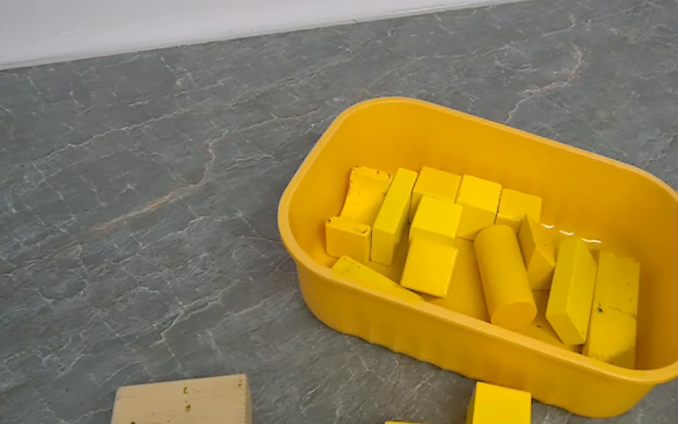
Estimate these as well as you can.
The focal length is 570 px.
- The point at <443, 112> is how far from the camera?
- 39 cm
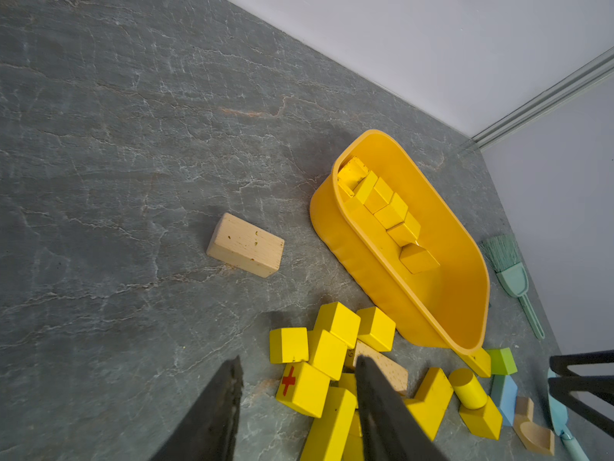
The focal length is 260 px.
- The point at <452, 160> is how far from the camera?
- 60 cm
